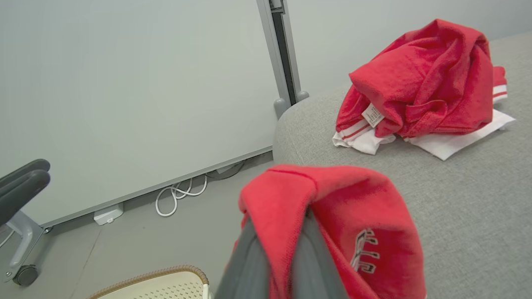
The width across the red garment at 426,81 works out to 13.1 cm.
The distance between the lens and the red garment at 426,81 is 23.5 cm.
